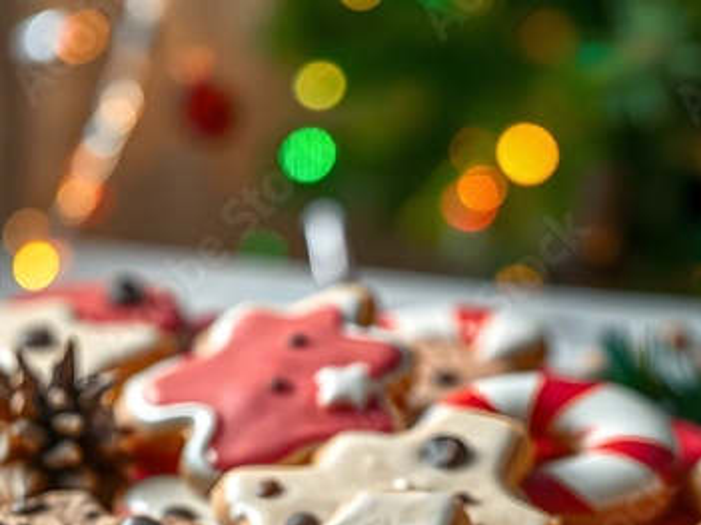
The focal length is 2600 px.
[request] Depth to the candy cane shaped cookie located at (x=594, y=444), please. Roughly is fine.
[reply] 24 inches
